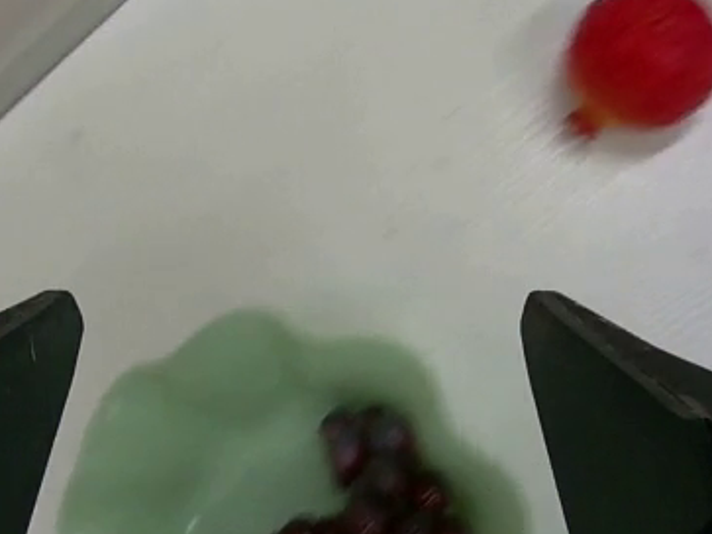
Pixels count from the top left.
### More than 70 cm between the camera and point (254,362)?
No

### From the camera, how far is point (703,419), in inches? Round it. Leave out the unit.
3

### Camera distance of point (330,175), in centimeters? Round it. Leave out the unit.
41

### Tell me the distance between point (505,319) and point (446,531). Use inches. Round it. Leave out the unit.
4

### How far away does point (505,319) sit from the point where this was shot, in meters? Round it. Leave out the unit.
0.38

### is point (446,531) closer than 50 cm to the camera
Yes

